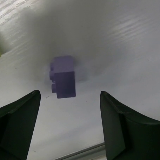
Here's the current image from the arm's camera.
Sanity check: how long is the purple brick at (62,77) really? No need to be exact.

4 cm

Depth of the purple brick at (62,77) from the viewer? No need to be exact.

13 cm

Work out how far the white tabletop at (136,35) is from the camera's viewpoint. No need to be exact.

14 cm

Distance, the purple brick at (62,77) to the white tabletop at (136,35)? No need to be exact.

9 cm

